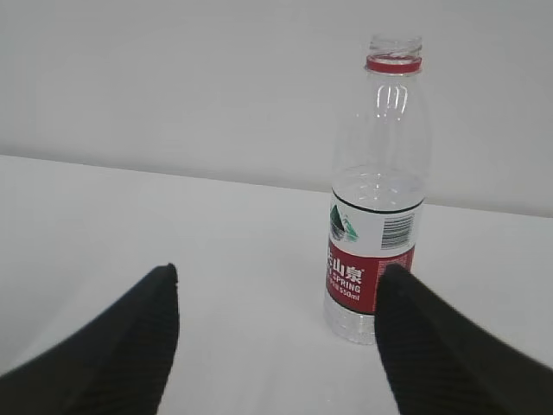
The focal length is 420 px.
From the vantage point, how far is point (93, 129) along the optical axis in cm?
59.6

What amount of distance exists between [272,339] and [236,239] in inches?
5.54

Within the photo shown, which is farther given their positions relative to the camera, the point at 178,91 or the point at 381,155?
the point at 178,91

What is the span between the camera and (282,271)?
0.407 metres

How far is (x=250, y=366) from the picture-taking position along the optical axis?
0.314m

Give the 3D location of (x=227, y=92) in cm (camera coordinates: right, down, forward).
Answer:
(-6.3, -12.3, 52.4)

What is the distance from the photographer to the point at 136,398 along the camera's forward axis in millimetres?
85

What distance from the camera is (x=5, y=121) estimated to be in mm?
625

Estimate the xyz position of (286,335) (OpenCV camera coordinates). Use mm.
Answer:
(6, 114, 338)

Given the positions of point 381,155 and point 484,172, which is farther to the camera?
point 484,172

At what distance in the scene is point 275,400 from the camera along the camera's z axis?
0.289 m

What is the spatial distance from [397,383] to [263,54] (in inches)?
17.42

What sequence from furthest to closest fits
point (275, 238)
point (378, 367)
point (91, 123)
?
point (91, 123) > point (275, 238) > point (378, 367)

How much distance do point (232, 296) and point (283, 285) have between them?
0.157ft

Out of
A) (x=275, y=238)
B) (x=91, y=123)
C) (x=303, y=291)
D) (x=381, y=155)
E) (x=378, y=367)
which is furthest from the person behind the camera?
(x=91, y=123)

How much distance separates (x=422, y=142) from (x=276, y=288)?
0.817 ft

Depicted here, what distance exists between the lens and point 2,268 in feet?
1.354

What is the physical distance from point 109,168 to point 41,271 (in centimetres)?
22.4

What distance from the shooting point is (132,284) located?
39.1cm

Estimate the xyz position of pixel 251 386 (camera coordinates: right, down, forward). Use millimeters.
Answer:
(-19, 136, 299)

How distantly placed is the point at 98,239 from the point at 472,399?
0.444 metres

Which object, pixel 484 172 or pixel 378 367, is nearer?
pixel 378 367

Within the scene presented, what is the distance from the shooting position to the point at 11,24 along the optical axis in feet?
1.782
